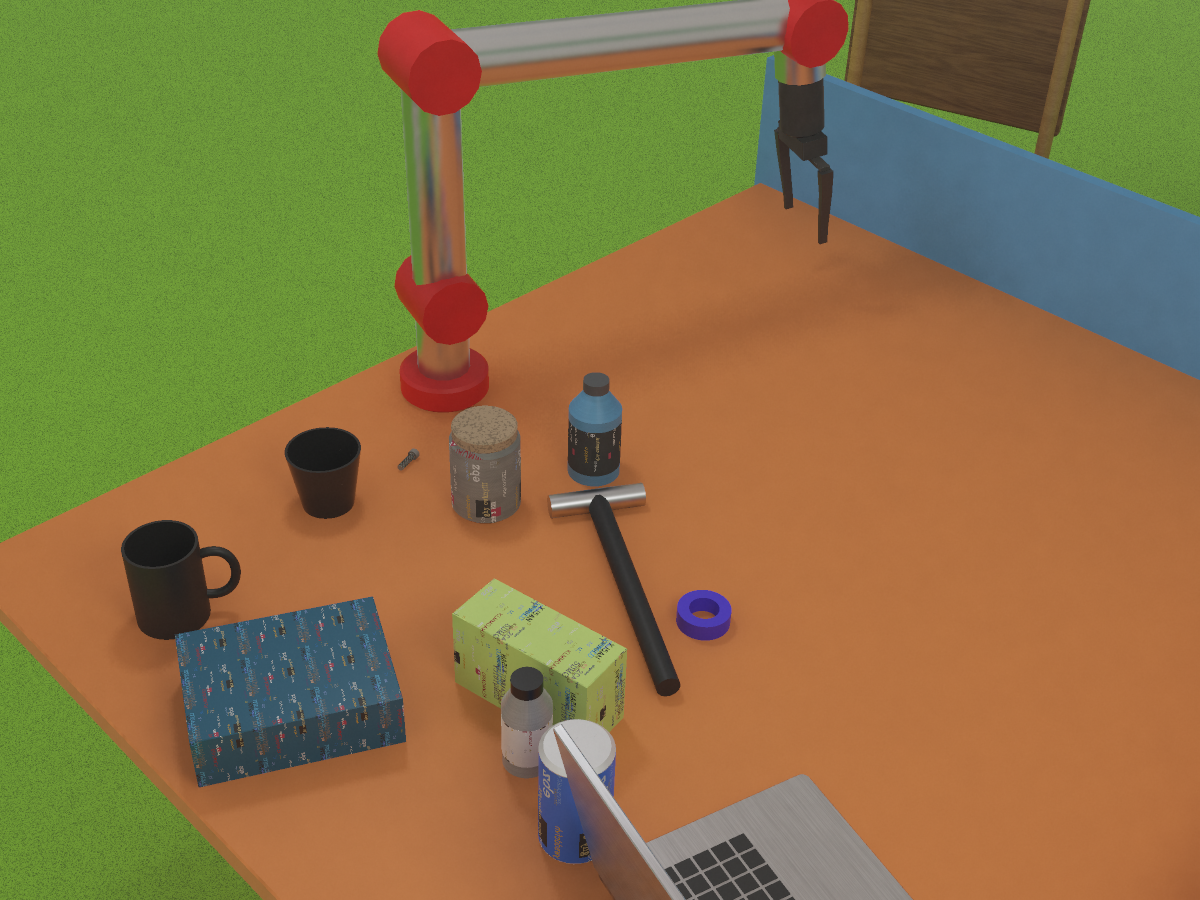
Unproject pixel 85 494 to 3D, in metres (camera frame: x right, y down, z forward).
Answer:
(-0.937, 0.081, 2.687)

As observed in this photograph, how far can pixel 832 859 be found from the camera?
4.265 ft

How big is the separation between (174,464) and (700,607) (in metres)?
0.65

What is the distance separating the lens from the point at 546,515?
66.35 inches

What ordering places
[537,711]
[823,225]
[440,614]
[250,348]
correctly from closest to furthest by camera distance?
[537,711]
[440,614]
[823,225]
[250,348]

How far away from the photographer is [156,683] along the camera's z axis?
1.46 meters

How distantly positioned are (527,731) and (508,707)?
0.092ft

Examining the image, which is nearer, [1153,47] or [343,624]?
[343,624]

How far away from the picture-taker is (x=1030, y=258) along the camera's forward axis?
2055 millimetres

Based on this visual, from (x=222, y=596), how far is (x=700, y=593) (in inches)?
19.66

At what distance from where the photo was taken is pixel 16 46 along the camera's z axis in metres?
4.32

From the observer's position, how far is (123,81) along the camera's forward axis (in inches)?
162.98

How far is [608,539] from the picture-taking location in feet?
5.31

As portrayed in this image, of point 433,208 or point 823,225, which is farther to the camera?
point 823,225

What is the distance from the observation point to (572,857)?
4.240 feet

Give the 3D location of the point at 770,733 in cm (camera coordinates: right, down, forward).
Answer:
(16.5, 27.5, 143.1)

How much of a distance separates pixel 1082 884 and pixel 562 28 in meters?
1.04
